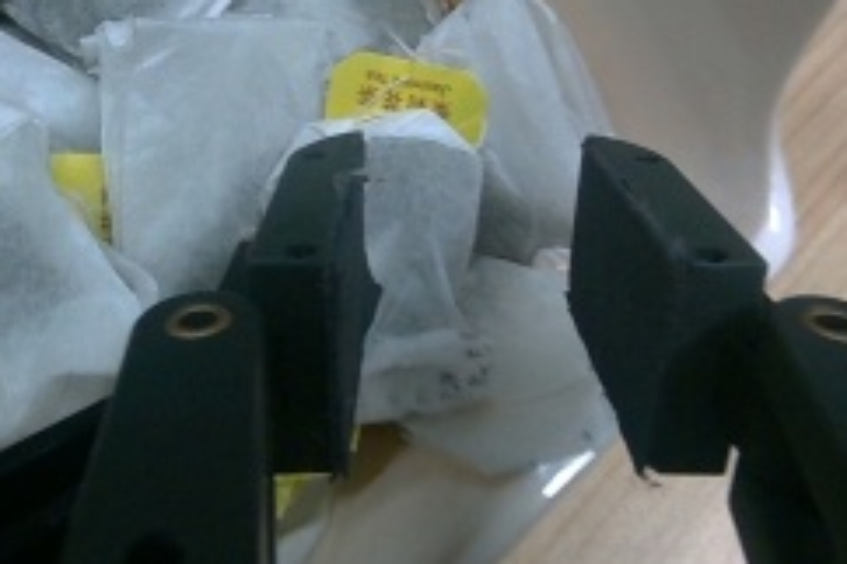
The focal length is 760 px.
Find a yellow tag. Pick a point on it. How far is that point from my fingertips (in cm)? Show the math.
Where the fingertips would meet: pixel (471, 219), depth: about 11.2 cm
Yellow tag: pixel (379, 82), depth: about 12.5 cm
Ahead = object depth - fingertip depth = 12.5 - 11.2 = 1.3 cm
Right of the fingertips: about -1.4 cm
Down from the fingertips: about -2.2 cm
Distance = sqrt(ahead^2 + right^2 + down^2) = sqrt(1.3^2 + (-1.4)^2 + (-2.2)^2) = 2.9 cm
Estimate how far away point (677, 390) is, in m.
0.078
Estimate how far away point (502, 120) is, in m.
0.130
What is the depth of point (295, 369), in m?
0.075
